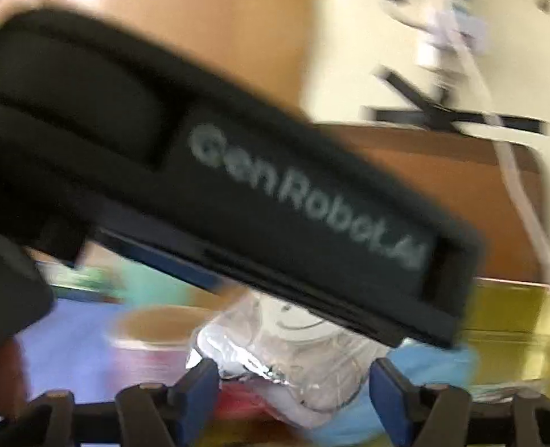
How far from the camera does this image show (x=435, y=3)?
41.6 centimetres

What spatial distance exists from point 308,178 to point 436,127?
0.471 meters

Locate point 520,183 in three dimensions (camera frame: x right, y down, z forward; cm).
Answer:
(29.5, -5.5, 45.3)

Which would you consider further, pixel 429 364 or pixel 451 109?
pixel 451 109

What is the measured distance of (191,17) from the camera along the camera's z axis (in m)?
0.501

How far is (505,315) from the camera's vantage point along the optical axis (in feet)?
1.295

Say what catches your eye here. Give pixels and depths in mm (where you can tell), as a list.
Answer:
- bag (293, 350)
- round can (150, 339): 290 mm

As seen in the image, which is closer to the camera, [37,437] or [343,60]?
[37,437]

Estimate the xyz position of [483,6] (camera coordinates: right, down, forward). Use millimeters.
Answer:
(263, -289, 452)

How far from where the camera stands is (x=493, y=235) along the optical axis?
0.464m

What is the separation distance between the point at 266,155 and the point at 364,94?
0.471m

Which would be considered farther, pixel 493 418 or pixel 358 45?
pixel 358 45

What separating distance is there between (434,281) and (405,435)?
0.041 metres

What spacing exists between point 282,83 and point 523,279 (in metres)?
0.386

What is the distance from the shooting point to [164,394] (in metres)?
0.100

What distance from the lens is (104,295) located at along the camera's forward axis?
0.510 m

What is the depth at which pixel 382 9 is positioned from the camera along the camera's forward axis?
1.555ft

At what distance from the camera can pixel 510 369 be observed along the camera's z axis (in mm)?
341
